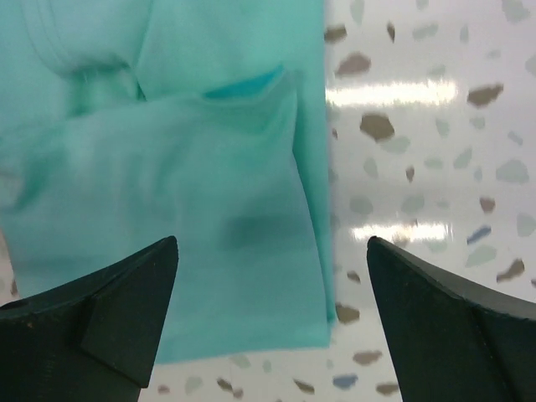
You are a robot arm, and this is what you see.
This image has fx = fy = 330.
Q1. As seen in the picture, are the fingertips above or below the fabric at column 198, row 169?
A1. In the picture, the fingertips are below the fabric at column 198, row 169.

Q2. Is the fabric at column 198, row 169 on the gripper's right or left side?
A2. The side of the gripper that the fabric at column 198, row 169 is on is the left.

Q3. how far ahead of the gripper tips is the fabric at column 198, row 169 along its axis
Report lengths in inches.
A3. The forward offset of the fabric at column 198, row 169 from the gripper's fingertips along the approach axis is 2.7in.

